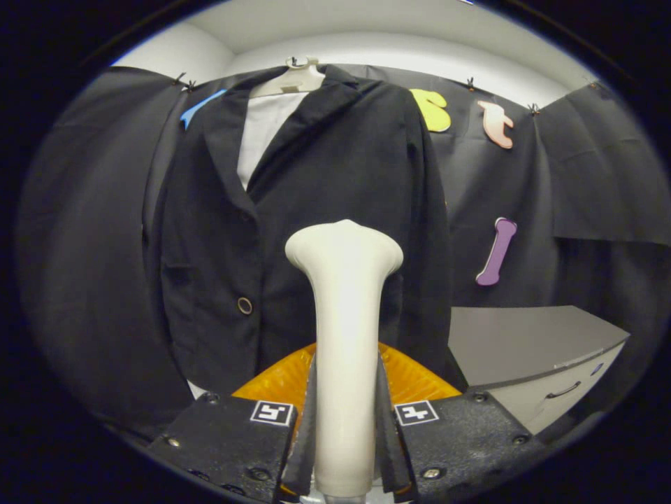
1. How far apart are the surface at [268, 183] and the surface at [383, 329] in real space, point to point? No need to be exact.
Around 9 in
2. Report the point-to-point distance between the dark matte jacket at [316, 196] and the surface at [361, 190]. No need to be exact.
Around 2 in
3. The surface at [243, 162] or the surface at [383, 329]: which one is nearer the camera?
The surface at [383, 329]
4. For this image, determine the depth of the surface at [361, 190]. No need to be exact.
Around 10 in
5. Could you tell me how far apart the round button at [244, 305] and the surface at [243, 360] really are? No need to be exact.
Around 3 in
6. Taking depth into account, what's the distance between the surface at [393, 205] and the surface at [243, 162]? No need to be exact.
Around 8 in
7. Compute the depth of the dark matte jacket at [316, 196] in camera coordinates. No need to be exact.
Around 10 in
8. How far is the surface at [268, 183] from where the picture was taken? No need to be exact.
Around 10 in
